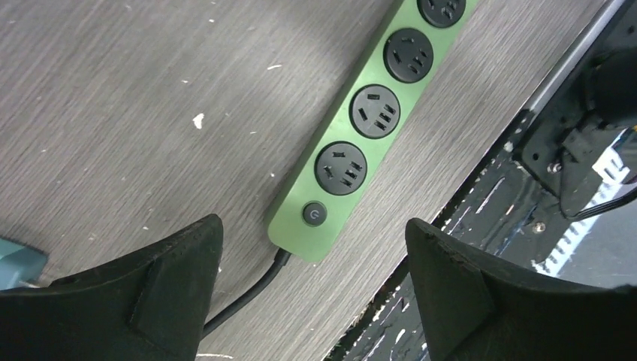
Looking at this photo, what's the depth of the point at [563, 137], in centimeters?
approx. 27.6 centimeters
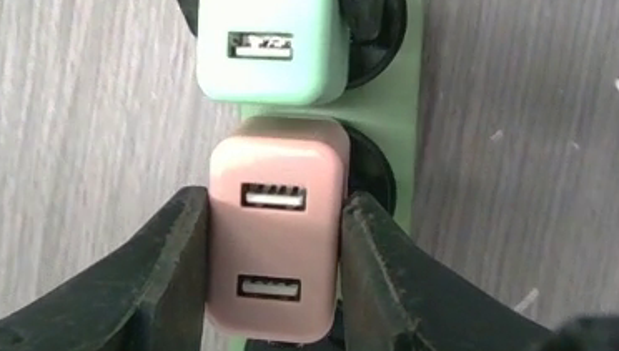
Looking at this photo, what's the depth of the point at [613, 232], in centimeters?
approx. 20.7 centimeters
